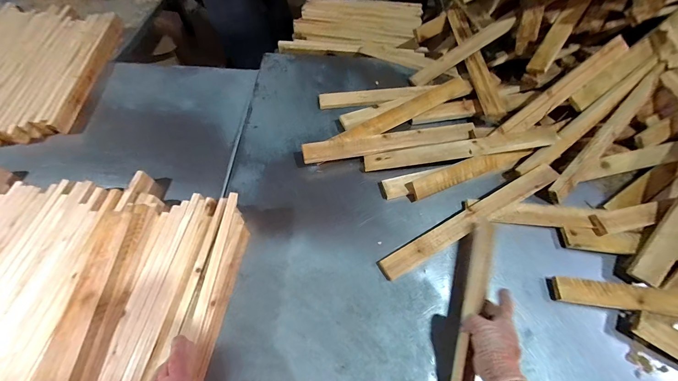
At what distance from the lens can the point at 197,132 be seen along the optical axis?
2.744 ft

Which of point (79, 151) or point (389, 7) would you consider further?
point (389, 7)

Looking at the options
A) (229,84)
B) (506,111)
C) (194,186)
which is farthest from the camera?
(229,84)

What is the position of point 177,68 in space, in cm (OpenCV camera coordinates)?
(-57.9, -44.0, 102.6)

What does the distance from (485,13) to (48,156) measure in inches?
58.39

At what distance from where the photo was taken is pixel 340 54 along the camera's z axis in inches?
40.72

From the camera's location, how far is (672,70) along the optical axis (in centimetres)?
76.9

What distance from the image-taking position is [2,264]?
0.59 m

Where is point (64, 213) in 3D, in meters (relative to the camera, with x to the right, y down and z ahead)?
(-0.627, 0.053, 0.651)

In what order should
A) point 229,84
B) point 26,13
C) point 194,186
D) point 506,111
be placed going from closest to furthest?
point 194,186, point 506,111, point 229,84, point 26,13

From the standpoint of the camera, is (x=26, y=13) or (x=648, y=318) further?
(x=26, y=13)

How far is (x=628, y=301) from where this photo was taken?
2.010 feet

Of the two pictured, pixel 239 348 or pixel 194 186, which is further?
pixel 194 186

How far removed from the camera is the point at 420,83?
3.120 feet

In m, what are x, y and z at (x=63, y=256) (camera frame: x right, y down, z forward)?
(-0.583, 0.139, 0.605)

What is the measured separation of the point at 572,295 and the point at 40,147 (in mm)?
1432

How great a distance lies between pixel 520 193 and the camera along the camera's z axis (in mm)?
729

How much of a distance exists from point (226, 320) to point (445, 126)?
29.82 inches

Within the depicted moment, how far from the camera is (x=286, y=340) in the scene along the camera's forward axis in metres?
0.57

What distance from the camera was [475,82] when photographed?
0.90 meters

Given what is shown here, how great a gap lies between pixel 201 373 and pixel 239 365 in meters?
0.06

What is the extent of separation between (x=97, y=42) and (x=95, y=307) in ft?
3.05

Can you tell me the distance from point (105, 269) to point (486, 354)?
0.71 metres
